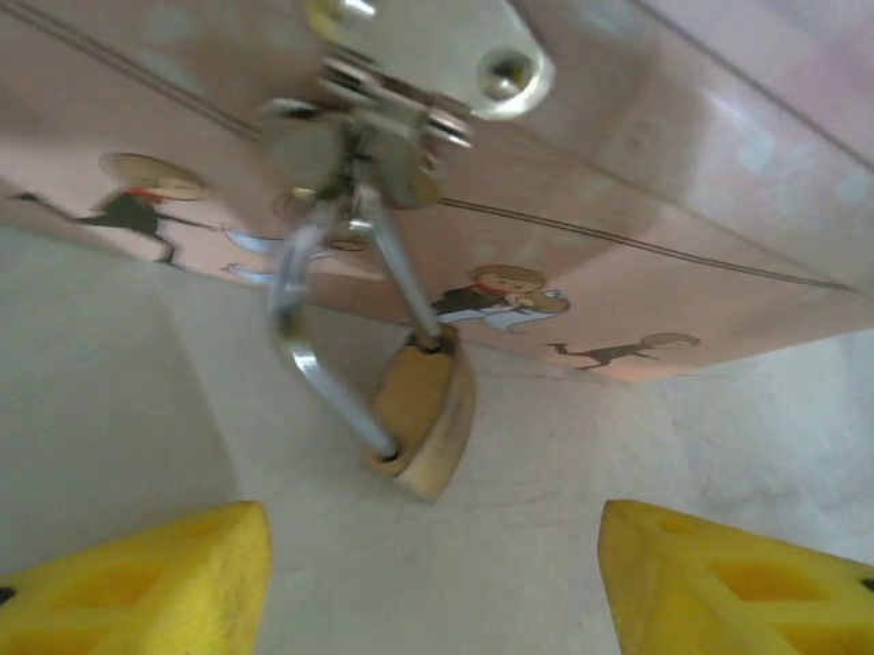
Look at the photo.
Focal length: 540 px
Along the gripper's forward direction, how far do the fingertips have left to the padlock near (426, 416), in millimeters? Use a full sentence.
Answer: Looking down the gripper's axis, the fingertips are behind the padlock near (426, 416) by 9mm.
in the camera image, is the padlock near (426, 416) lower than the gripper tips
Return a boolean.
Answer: False.
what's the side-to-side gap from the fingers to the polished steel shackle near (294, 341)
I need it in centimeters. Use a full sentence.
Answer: The left/right displacement of the polished steel shackle near (294, 341) relative to the tool tip is 1.6cm left.
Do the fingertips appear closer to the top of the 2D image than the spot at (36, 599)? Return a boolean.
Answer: True.
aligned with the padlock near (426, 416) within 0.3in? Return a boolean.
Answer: False
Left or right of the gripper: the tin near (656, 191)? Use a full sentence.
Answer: Compared with the jaws, the tin near (656, 191) is off to the right.
